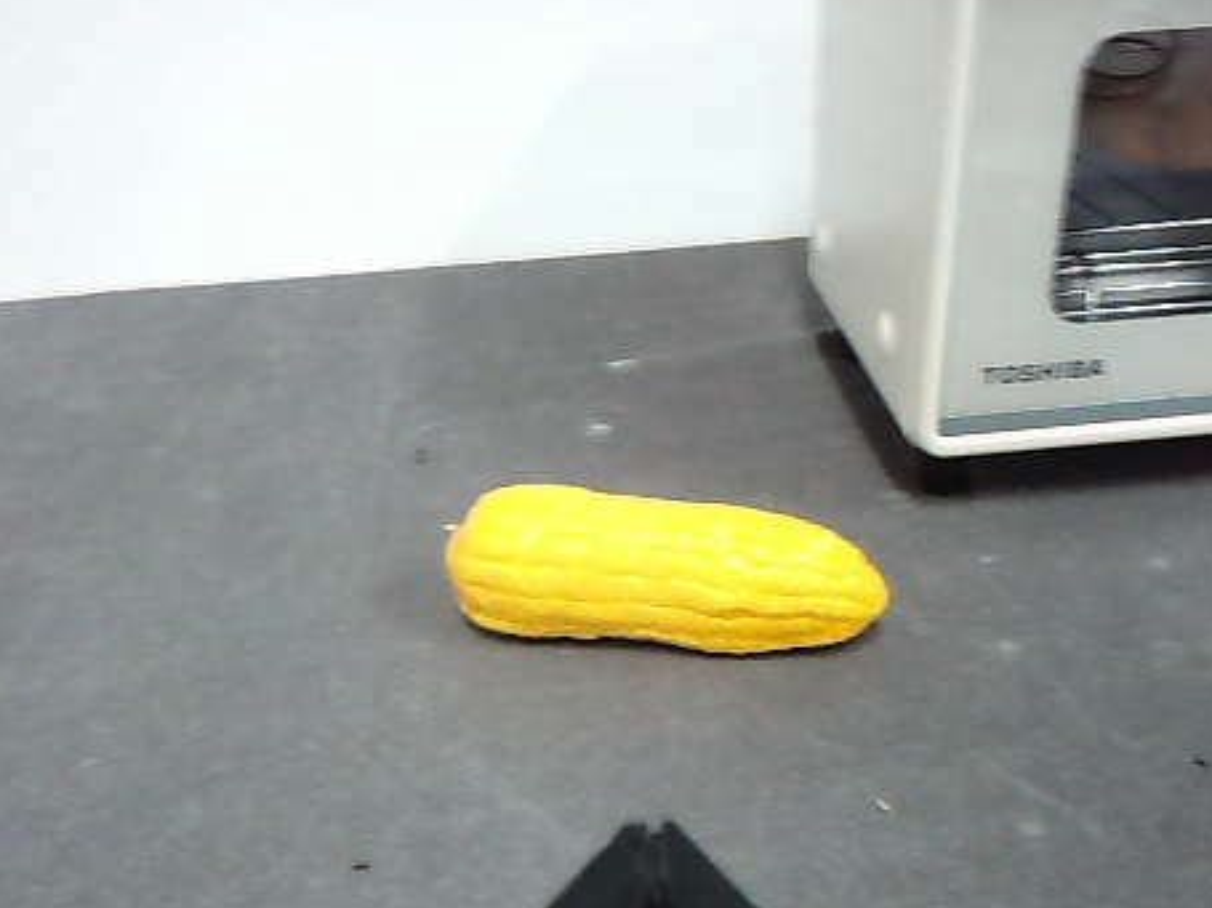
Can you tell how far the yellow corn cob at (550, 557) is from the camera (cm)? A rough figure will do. 36 cm
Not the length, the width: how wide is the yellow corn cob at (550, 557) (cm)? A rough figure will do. 4 cm
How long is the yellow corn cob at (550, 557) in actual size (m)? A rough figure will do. 0.13 m
